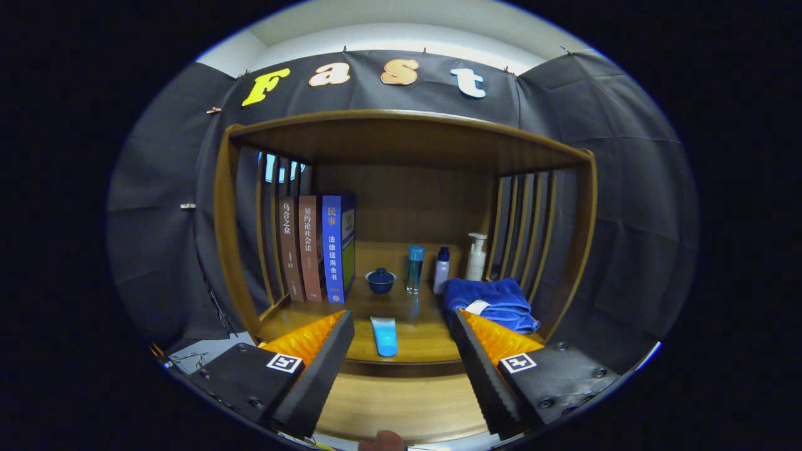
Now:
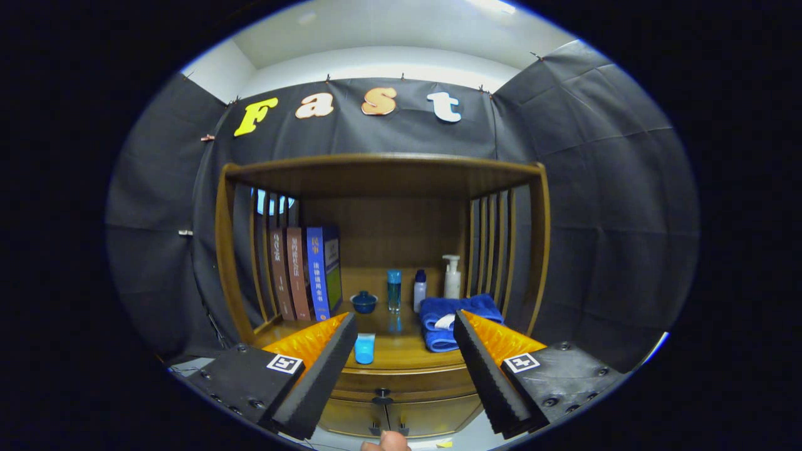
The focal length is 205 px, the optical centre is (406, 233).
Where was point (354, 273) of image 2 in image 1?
[372, 247]
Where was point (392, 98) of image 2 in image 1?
[414, 69]
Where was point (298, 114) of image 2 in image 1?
[312, 82]
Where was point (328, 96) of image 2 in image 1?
[344, 66]
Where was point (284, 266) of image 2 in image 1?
[294, 240]
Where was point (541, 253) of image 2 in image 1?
[581, 241]
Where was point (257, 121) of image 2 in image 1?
[267, 91]
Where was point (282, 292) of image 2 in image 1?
[292, 270]
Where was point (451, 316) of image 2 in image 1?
[481, 301]
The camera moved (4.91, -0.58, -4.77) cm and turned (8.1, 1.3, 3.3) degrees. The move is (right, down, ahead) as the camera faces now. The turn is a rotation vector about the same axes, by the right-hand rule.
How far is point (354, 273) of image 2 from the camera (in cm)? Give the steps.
Same point in image 1: (372, 247)
Lens distortion: small
Corrected for the turn = (372, 247) rotated by (-8.1, -1.3, -3.3) degrees = (368, 279)
Shift in x = 368 - 354 = 14 px
Pixels from centre = 368 - 406 = -38 px
Depth = (focal length × move right - pixels from centre × move ahead) / shift = (205 × 4.91 - (-38) × (-4.77)) / 14 = (1006.55 - 181.26) / 14 = 825.29 / 14 = 58.9 cm
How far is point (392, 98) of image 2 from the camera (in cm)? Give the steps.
Same point in image 1: (414, 69)
Lens distortion: too large to triangulate
Depth by eye ≈ 92.1 cm
